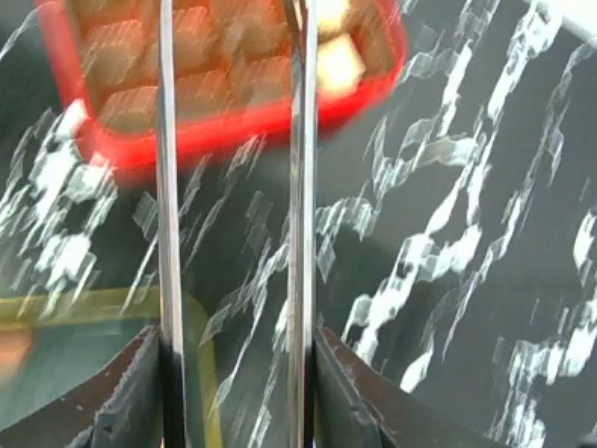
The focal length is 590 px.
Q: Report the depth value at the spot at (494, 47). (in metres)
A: That's 0.430 m.
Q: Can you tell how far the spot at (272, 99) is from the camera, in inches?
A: Approximately 14.8 in.
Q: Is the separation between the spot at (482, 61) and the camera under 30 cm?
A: no
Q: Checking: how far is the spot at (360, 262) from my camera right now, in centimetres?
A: Approximately 38.7 cm.
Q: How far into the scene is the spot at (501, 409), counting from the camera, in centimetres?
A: Roughly 39.8 cm.
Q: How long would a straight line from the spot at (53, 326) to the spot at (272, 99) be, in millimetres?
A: Straight line: 192 mm.
